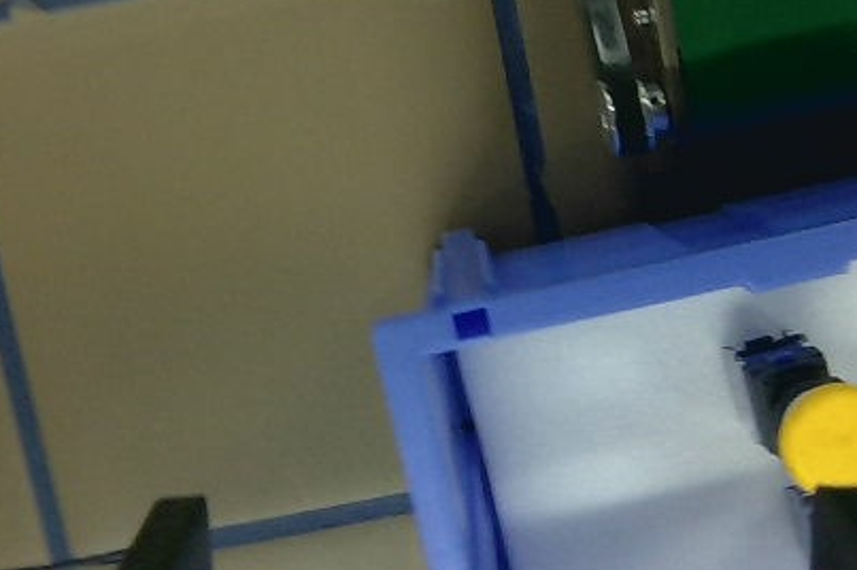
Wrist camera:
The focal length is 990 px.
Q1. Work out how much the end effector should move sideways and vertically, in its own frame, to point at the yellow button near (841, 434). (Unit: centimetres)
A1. right: 13.2 centimetres, then down: 6.0 centimetres

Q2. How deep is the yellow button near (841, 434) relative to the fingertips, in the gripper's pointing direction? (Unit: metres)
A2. 0.183 metres

